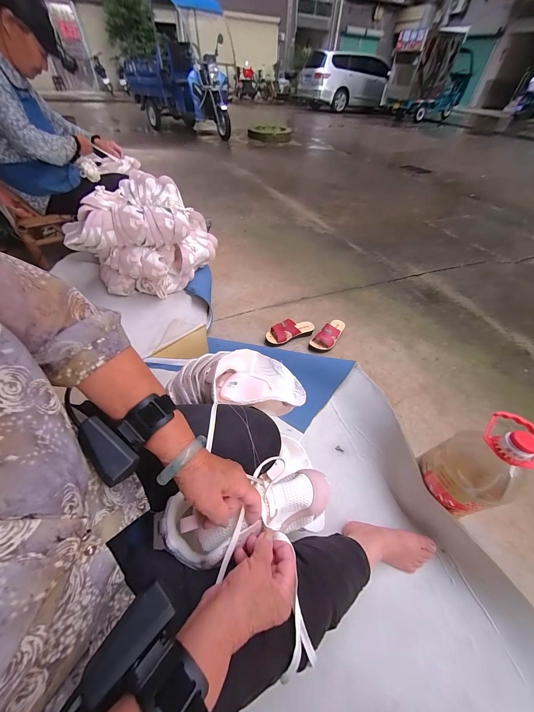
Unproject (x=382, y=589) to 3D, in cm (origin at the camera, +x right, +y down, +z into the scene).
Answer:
(25.6, 51.9, 55.7)

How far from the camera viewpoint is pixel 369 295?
1.389 meters

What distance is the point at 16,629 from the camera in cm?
14.3

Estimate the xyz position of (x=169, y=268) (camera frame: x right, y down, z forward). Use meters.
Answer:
(-0.441, -0.398, 1.137)

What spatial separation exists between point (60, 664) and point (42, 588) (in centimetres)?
10.6

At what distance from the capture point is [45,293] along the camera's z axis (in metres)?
0.232

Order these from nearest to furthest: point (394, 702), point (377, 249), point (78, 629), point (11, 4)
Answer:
point (78, 629) → point (394, 702) → point (11, 4) → point (377, 249)

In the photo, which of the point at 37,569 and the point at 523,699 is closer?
the point at 37,569

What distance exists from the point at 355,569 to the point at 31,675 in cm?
43.8

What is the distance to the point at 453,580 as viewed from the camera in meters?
0.574

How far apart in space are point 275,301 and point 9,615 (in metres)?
1.213

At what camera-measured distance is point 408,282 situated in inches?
59.87

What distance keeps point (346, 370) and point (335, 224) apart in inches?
64.86

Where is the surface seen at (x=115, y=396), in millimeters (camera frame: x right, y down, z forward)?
(-161, 44, 267)

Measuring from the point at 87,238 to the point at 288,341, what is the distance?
86.0 cm

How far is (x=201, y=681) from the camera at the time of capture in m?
0.184

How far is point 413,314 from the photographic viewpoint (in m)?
1.291

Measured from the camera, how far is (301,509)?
34.7 centimetres

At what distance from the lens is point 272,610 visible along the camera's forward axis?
0.789ft

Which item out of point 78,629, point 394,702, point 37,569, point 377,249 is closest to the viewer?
point 37,569

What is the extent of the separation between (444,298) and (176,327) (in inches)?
57.61

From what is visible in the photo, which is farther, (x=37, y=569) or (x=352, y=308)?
(x=352, y=308)

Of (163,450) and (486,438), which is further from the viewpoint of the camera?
(486,438)
